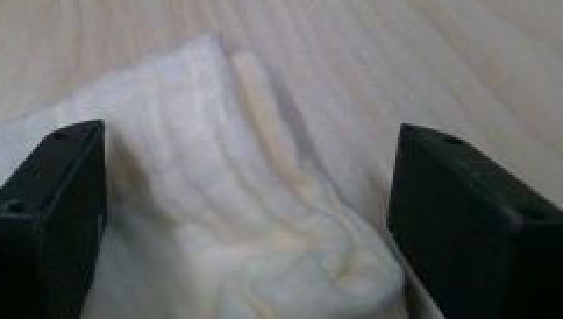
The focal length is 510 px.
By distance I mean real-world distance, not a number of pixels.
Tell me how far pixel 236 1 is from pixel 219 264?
0.247ft

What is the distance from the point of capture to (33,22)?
0.404 feet

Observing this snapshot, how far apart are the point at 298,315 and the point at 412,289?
0.082 ft

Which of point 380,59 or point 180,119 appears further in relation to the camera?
point 380,59

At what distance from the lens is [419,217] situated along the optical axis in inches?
3.50

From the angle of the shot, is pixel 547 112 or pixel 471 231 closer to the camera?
pixel 471 231

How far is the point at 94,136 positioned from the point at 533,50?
0.110 meters

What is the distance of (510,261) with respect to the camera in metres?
0.069

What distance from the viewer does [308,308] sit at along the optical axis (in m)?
0.080

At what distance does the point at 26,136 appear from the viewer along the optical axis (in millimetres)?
88

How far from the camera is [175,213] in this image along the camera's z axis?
0.089 meters

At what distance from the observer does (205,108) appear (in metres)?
0.095

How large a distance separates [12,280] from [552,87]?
0.126m

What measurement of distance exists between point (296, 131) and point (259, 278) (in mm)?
46

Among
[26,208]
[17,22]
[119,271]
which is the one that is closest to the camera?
[26,208]

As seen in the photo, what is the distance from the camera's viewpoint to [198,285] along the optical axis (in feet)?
0.275

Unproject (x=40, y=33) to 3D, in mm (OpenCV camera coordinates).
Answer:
(-63, -33, 122)

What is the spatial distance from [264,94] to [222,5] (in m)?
0.045

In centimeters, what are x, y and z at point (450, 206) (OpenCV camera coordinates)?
(2.4, 0.7, 8.1)

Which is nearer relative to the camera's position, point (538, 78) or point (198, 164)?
point (198, 164)

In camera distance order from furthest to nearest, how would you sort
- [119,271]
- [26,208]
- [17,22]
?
[17,22] → [119,271] → [26,208]

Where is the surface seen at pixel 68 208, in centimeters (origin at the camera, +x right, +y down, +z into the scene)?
(-3.1, 0.7, 7.0)

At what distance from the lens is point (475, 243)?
7.5cm
